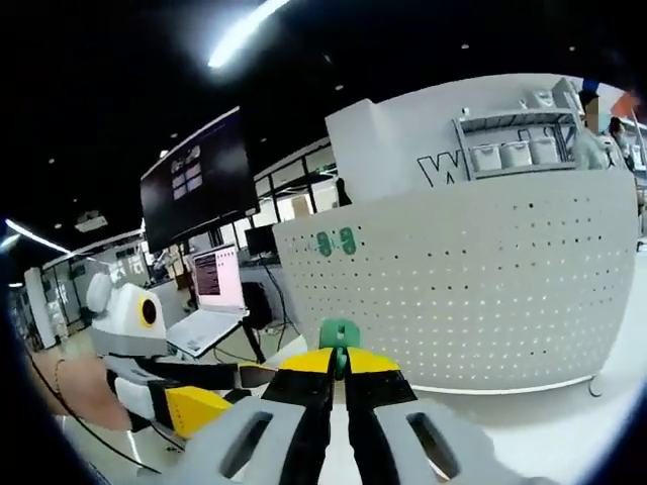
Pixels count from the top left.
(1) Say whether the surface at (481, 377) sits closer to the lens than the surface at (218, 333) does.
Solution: yes
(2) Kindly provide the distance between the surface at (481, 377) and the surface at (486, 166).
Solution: roughly 2.02 m
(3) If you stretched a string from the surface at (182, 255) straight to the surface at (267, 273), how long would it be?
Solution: roughly 2.78 m
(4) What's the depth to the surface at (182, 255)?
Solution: roughly 3.69 m
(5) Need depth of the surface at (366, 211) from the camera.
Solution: roughly 0.32 m
